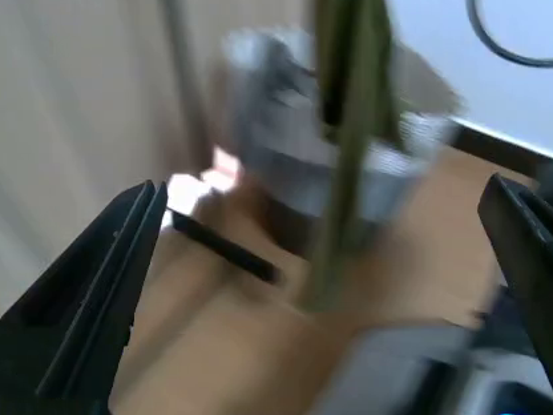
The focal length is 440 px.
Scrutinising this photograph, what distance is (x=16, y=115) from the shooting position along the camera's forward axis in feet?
2.443

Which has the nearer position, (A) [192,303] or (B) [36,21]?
(B) [36,21]

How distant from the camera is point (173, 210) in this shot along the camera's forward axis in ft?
3.870

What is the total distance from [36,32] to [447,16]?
1.089m

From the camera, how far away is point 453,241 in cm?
115.0

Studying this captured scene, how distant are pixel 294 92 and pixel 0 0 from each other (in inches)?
18.69

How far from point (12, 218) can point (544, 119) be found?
1.390m

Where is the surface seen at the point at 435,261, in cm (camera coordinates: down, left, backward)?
(13.8, -40.9, -110.5)

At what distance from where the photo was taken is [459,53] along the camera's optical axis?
1.305 m

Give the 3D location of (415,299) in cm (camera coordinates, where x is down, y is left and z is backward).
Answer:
(22.2, -33.3, -103.0)

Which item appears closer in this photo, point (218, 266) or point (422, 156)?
point (422, 156)

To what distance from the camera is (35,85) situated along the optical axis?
0.747m

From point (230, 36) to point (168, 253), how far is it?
0.574 m

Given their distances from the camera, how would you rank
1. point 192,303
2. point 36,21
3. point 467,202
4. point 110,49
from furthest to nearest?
point 467,202 > point 192,303 > point 110,49 > point 36,21

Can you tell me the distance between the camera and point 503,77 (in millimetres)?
1266

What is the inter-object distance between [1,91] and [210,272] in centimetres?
58.6

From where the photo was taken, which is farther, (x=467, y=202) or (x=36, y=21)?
(x=467, y=202)

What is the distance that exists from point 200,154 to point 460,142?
2.807 feet

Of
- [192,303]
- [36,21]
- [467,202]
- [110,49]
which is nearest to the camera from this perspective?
[36,21]

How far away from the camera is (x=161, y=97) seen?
100.7cm

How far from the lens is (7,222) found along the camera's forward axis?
0.804 metres

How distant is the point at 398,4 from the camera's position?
52.13 inches

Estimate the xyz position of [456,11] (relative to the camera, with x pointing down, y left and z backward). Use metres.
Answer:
(-0.571, -0.523, -1.242)
